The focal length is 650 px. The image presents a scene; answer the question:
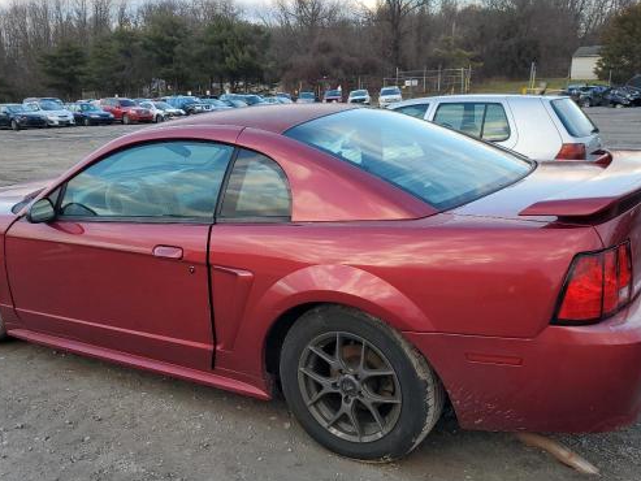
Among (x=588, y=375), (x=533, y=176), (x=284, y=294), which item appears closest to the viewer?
(x=588, y=375)

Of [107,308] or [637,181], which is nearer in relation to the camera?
[637,181]

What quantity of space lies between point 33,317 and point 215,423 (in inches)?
53.6

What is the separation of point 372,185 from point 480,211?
0.45 metres

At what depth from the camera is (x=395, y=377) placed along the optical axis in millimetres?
2620

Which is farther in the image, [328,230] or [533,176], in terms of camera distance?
[533,176]

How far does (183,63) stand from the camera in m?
68.4

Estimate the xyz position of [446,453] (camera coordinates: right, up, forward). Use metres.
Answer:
(0.56, -0.95, 2.87)

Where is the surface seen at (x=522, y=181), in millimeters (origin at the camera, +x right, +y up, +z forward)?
(981, 287, 3208)

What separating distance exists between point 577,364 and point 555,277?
0.32 m

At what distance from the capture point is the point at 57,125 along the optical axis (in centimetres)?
3696

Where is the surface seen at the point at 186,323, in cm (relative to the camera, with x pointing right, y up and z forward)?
(-64, -40, 309)

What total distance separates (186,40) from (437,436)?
70.8m

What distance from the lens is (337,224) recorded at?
2706 millimetres

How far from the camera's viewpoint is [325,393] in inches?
111

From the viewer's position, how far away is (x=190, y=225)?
10.1ft

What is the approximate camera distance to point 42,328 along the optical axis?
3.72 m

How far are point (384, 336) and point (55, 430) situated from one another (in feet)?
5.77

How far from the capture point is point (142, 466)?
284 cm

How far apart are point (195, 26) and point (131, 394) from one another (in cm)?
7970

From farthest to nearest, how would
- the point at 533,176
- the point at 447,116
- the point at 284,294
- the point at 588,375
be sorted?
1. the point at 447,116
2. the point at 533,176
3. the point at 284,294
4. the point at 588,375

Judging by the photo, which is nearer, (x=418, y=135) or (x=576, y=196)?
(x=576, y=196)

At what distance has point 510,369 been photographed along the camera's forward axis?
2402 millimetres
